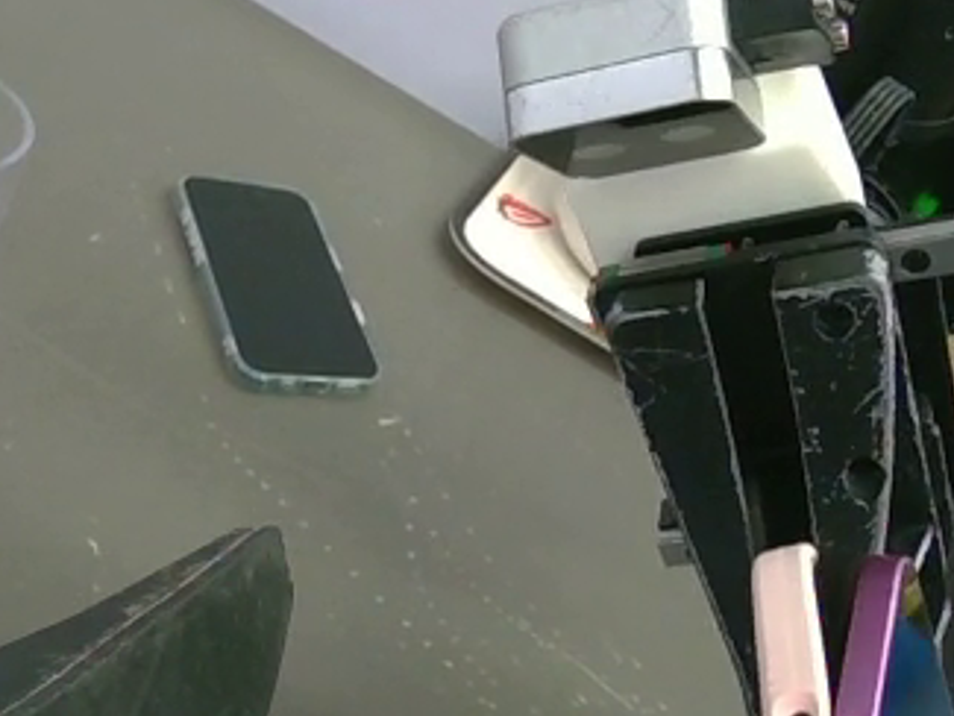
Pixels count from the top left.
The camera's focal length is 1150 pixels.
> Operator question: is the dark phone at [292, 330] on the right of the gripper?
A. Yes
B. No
B
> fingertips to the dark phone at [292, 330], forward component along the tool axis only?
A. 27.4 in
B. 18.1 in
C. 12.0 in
C
